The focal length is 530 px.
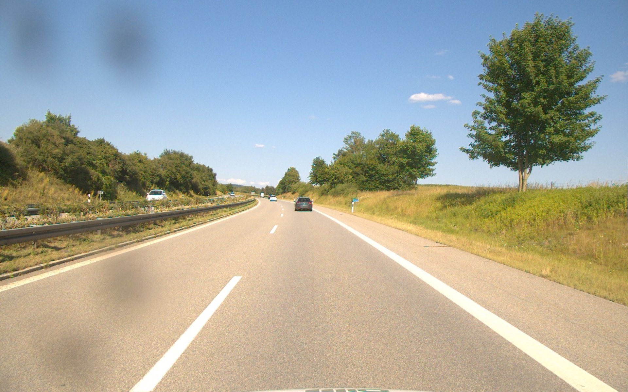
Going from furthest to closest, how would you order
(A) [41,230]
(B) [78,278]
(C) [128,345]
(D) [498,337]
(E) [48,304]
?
(A) [41,230]
(B) [78,278]
(E) [48,304]
(D) [498,337]
(C) [128,345]

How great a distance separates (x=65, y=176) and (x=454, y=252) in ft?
168

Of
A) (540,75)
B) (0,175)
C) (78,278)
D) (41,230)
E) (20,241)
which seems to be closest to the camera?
(78,278)

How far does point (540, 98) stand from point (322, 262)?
18285mm

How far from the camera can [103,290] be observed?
8826 mm

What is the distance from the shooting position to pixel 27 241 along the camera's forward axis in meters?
11.3

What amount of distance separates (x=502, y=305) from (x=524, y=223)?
16.3 metres

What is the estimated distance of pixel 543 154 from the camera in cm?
3079

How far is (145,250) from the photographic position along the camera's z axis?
1523 centimetres

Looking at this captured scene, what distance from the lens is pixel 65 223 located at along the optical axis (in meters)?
13.6

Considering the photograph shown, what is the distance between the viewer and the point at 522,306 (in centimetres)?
751

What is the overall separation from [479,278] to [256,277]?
430cm

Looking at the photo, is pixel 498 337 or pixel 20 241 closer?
pixel 498 337

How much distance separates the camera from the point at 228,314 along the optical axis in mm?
7006

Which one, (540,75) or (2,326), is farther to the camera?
(540,75)

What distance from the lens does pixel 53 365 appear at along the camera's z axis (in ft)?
15.9

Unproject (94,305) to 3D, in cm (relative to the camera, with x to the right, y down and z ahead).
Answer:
(-325, 155, 763)

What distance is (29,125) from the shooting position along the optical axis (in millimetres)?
56692

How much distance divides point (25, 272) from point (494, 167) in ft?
96.6

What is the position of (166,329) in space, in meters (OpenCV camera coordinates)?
(-1.81, 1.55, 6.27)

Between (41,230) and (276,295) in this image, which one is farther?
(41,230)

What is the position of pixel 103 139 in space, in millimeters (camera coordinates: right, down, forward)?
(-31321, -7340, 76773)

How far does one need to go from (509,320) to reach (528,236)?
15219 millimetres
